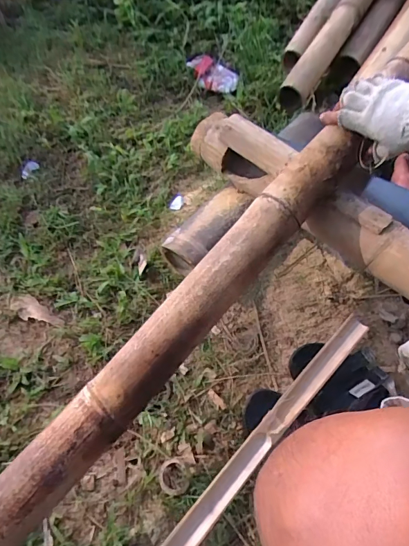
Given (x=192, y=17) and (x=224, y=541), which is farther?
(x=192, y=17)

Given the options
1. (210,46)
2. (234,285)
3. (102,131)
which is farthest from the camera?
(210,46)

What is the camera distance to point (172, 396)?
0.691 meters

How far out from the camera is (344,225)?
24.18 inches

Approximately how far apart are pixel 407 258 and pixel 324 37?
0.494 metres

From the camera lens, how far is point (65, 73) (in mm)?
1122

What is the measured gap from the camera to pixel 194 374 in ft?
2.309

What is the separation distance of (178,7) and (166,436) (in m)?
1.103

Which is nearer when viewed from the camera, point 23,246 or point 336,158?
point 336,158

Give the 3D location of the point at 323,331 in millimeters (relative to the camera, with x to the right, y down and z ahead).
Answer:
(217, 108, 716)

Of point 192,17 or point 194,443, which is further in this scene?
point 192,17

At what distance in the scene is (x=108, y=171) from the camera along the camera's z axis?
3.009 ft

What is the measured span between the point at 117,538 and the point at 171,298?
1.252 ft

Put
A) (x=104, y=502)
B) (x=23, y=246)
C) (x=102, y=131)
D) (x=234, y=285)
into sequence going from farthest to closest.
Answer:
(x=102, y=131)
(x=23, y=246)
(x=104, y=502)
(x=234, y=285)

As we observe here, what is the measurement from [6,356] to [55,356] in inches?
3.57

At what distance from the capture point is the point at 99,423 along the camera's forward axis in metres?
0.487

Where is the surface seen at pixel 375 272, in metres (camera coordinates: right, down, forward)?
(0.269, 0.000, 0.618)

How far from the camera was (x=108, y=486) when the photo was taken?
0.643 m

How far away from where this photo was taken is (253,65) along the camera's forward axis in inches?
39.59

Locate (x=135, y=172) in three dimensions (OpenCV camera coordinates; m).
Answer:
(-0.150, -0.219, 0.902)

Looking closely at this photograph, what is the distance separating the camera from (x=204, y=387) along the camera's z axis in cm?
68.8

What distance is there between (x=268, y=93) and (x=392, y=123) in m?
0.506

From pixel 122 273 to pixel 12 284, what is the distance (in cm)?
21.3
